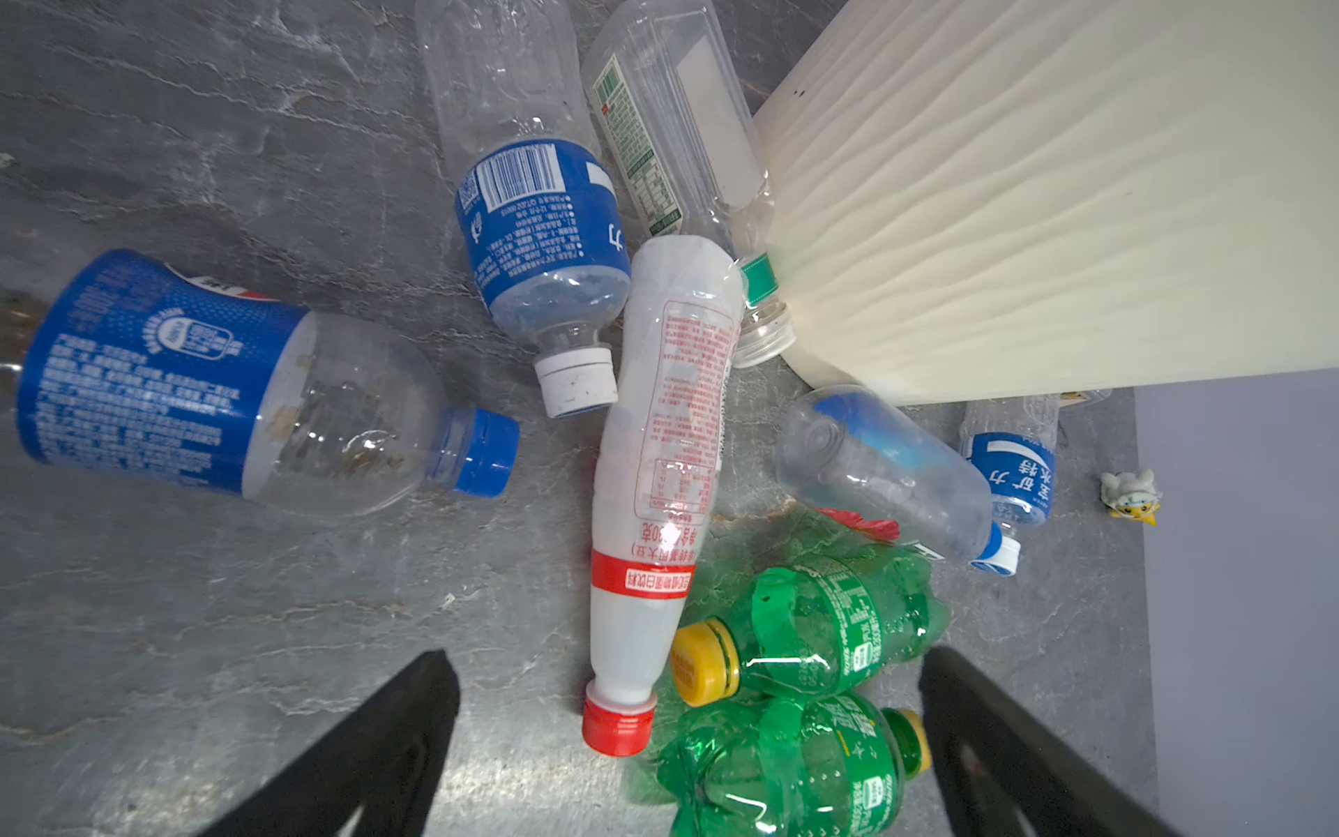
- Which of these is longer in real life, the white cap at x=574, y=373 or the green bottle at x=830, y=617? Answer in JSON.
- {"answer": "green bottle"}
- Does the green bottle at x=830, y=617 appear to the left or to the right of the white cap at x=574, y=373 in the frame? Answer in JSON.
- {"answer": "right"}
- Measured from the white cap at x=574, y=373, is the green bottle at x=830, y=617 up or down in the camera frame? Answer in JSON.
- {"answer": "down"}
